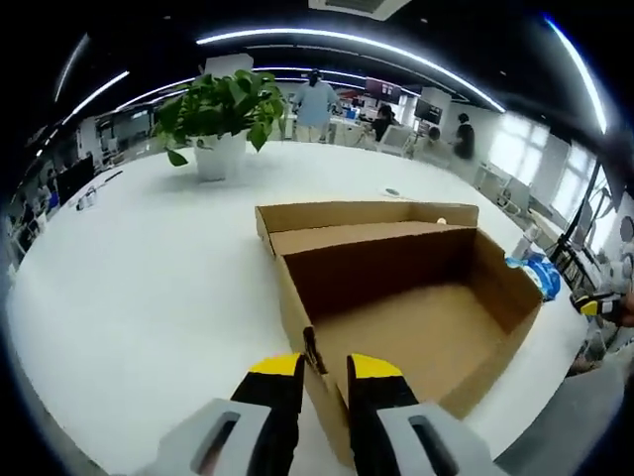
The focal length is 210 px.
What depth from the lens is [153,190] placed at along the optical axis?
1.333ft

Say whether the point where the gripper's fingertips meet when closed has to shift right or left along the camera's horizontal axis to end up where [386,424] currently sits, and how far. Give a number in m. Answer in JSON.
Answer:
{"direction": "right", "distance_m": 0.022}

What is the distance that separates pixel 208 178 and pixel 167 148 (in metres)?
0.159

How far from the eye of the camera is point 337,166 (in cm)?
64.2

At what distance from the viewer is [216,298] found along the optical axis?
214 mm

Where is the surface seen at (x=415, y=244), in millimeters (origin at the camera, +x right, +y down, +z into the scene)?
(94, -14, 206)

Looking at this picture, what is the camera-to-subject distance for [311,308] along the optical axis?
19.7 cm

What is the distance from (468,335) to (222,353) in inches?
10.76

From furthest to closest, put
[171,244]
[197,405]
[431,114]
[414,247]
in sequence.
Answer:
1. [431,114]
2. [171,244]
3. [414,247]
4. [197,405]

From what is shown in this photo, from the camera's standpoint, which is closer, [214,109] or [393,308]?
[393,308]

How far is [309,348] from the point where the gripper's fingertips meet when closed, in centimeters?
2.0

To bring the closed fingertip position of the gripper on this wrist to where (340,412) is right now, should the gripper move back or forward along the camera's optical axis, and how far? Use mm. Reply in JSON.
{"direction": "back", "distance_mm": 47}

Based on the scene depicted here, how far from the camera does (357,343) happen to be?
0.184 m

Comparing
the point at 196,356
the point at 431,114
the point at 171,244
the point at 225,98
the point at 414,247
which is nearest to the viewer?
the point at 196,356

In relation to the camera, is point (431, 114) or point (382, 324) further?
point (431, 114)

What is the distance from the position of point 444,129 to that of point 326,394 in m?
5.994

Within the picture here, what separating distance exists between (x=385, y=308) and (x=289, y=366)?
15.3 cm

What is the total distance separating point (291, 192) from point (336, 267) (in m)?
0.316

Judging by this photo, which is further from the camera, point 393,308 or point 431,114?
point 431,114

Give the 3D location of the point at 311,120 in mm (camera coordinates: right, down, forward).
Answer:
(-189, -1724, 2208)

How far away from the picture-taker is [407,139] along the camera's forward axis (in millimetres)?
2274

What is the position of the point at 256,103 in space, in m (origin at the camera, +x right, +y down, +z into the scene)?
(-0.162, -0.354, 0.363)

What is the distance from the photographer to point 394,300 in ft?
0.745

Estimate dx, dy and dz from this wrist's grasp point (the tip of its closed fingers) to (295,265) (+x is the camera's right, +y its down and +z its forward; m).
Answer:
(-0.021, -0.045, 0.036)

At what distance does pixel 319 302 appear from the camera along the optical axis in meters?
0.195

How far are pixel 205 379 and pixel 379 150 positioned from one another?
2714 mm

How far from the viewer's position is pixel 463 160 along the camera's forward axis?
2631mm
